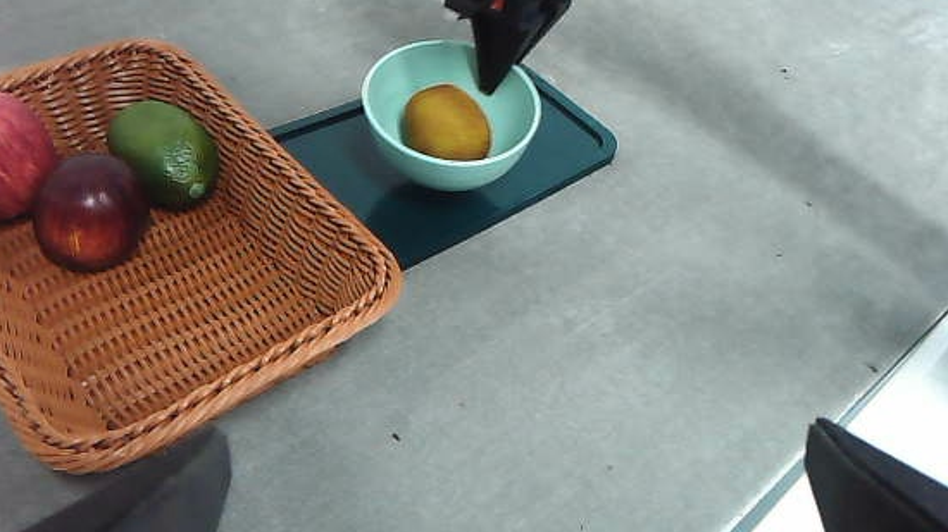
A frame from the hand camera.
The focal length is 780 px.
(1) Please report the distance between the lens and the brown wicker basket located at 242,286. Report lengths in inches. Roughly is fine.
Solution: 19
(2) For alignment with the brown wicker basket located at 242,286, what lateral step should the arm take in inches? Roughly is fine. Positive means right.
Solution: -7
